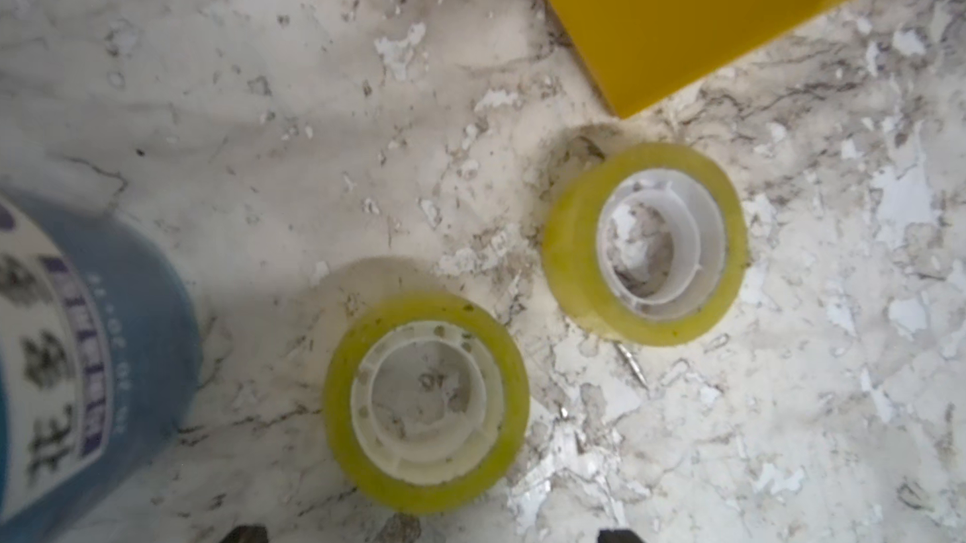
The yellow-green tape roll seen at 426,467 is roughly 4.8 cm across.
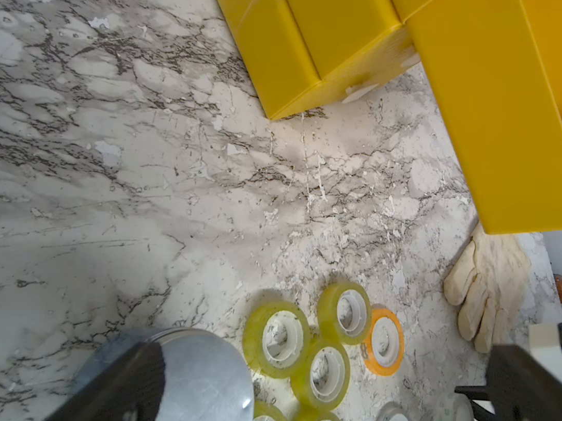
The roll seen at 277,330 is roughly 4.8 cm across.
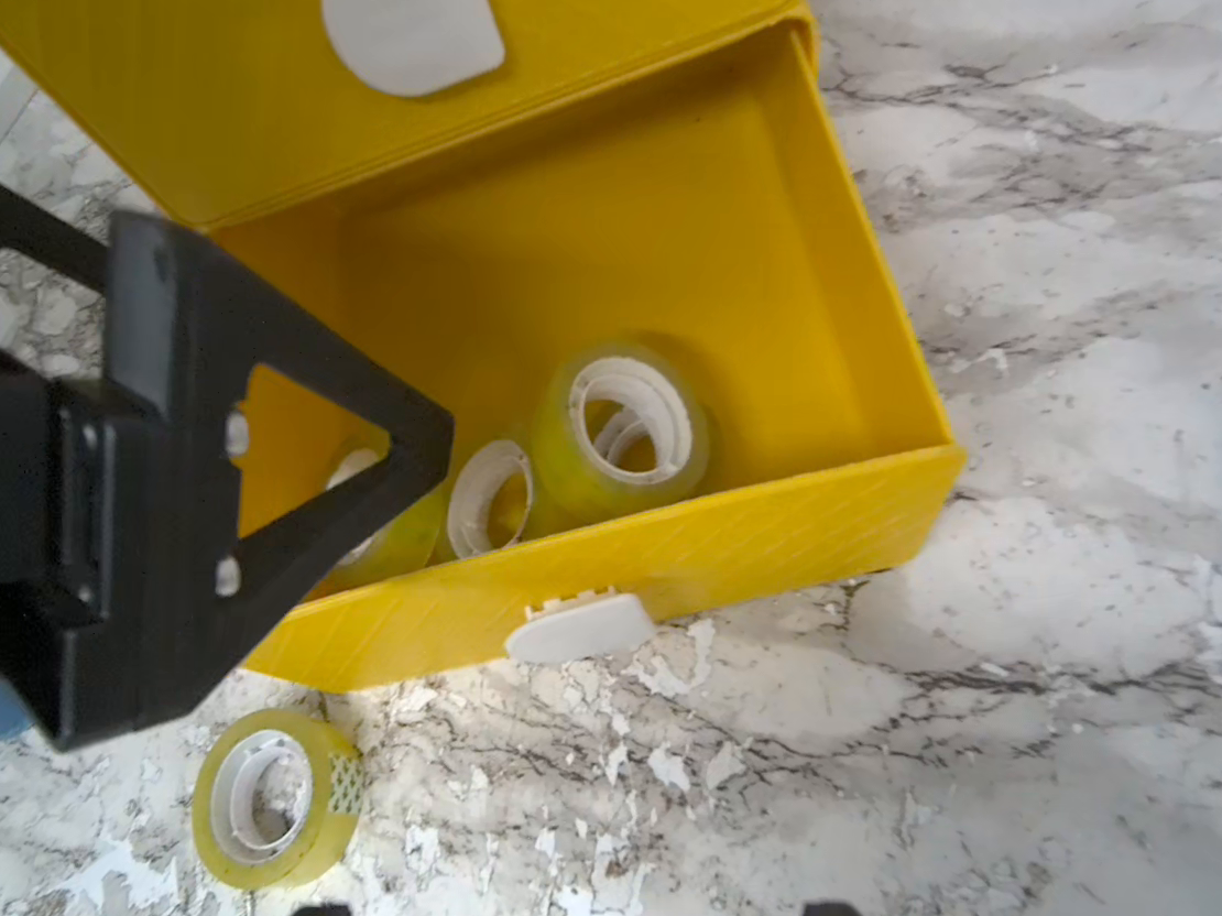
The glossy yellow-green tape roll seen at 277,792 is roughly 5.1 cm across.
